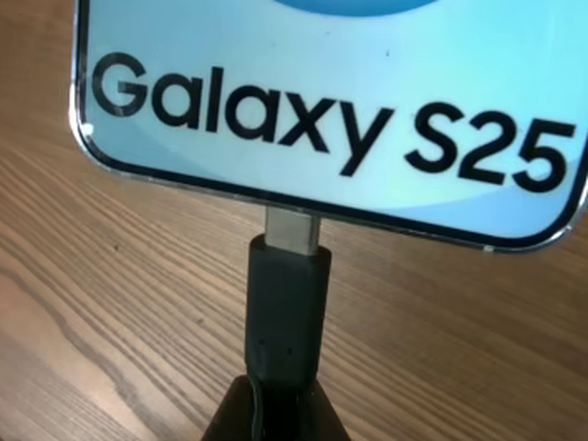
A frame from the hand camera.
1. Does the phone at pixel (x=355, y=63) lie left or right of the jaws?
right
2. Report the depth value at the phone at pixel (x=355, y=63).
0.068 m
